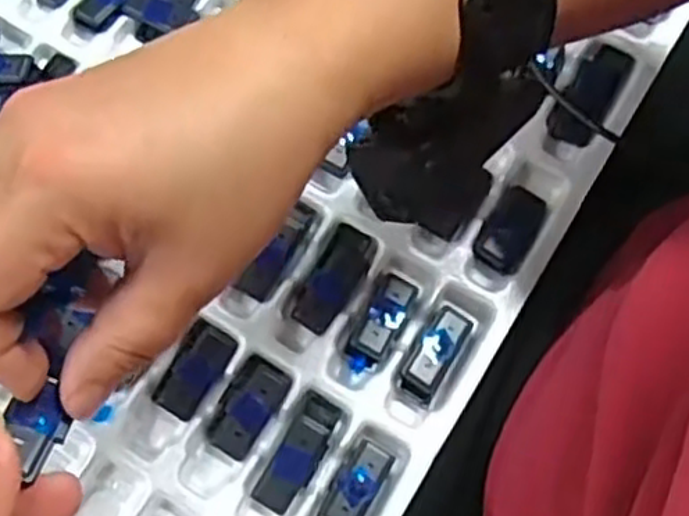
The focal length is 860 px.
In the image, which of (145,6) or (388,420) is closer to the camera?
(388,420)

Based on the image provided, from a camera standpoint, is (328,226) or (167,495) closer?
(167,495)

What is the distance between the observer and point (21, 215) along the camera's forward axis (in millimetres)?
191

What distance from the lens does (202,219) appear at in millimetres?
205

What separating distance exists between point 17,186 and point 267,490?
0.200 metres

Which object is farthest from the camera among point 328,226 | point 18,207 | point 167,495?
point 328,226

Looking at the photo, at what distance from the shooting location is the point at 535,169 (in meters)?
0.402

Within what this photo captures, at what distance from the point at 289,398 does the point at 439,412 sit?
0.062 meters

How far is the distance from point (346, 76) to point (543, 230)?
0.199 metres

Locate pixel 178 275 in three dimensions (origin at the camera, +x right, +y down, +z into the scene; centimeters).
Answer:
(-4.2, 0.4, 21.2)

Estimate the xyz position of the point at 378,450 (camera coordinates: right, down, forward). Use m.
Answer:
(0.014, 0.080, 0.363)

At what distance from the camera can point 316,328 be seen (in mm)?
376

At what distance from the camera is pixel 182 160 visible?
7.87 inches

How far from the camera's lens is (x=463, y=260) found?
38.6 centimetres

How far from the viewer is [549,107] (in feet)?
1.317

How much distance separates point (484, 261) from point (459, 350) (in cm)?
4.1

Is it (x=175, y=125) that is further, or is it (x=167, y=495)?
(x=167, y=495)

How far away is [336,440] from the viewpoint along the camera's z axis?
361 millimetres

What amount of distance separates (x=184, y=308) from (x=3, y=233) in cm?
4.9

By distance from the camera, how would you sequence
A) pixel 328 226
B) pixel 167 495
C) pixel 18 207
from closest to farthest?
pixel 18 207 < pixel 167 495 < pixel 328 226

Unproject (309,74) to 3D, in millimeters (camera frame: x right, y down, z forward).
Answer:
(-9, -46, 216)

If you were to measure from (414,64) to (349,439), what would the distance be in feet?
0.588

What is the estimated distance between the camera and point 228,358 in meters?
0.363
